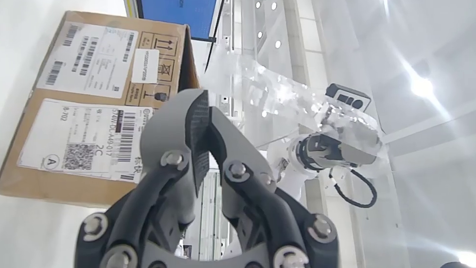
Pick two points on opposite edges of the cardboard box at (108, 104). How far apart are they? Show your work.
True size: about 23.7 cm
Edge pixels: (69, 203), (142, 19)
Size in pixels = sqrt((142 - 69)^2 + (203 - 19)^2) = 198 px
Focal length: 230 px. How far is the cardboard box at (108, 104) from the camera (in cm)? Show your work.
Distance from the camera = focal length * true size / size in pixels = 230 * 23.7 / 198 = 27.5 cm
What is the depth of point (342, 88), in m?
0.406
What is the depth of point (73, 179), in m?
0.226
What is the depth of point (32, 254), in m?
0.282
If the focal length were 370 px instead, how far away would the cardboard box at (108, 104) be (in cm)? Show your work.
Distance from the camera = focal length * true size / size in pixels = 370 * 23.7 / 198 = 44.3 cm
